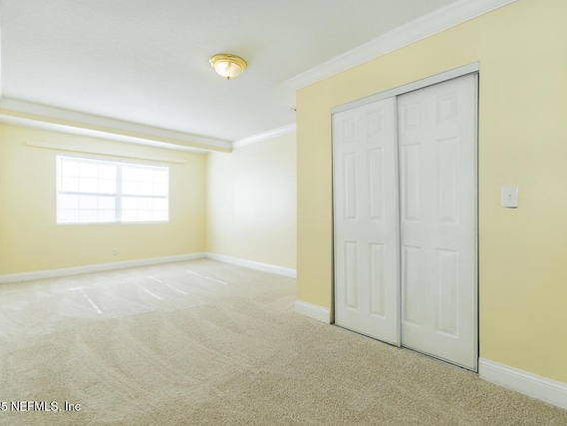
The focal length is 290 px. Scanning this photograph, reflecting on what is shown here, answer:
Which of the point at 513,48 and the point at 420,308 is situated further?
the point at 420,308

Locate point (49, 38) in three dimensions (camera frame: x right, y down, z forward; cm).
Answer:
(-194, -145, 244)

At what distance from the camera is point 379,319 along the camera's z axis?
251 cm

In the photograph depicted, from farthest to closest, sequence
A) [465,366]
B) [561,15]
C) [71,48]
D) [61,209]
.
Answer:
[61,209], [71,48], [465,366], [561,15]

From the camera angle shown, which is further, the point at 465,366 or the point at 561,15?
the point at 465,366

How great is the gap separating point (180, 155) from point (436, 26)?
549cm

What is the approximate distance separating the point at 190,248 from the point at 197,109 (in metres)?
3.50

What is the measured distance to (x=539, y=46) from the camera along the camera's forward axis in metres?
1.73

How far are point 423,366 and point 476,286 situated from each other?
27.0 inches

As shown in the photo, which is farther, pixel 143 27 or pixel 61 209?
pixel 61 209

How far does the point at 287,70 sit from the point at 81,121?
3345 mm

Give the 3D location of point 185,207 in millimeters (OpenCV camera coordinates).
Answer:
(-2192, -138, 6578)

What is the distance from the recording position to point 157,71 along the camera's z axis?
9.82 ft

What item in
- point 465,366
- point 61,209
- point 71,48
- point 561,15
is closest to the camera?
point 561,15

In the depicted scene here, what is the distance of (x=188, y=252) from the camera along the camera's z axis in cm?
659

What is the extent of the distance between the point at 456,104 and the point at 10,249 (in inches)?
240

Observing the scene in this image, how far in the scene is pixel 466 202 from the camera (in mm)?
2032

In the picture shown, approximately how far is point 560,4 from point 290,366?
282cm

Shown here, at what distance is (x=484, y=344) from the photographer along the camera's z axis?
6.33 ft

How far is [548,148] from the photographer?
5.57 ft

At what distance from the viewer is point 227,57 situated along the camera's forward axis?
265 centimetres

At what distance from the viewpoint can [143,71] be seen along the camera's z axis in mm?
2995

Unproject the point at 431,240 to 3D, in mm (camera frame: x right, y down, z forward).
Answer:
(1140, 213, 2217)
